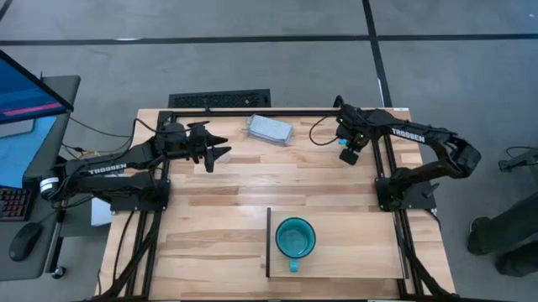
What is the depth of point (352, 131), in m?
0.946
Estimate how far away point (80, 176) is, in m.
0.704
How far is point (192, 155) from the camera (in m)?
0.841
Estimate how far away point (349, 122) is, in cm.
87.7
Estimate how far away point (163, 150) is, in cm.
77.1
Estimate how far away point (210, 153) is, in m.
0.815
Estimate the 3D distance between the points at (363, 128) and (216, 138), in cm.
47.2
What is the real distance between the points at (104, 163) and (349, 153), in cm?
76.9
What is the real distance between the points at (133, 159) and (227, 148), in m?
0.278
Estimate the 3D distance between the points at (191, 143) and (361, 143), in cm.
56.4
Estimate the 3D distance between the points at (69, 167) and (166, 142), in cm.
24.9
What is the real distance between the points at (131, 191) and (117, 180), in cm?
6.5
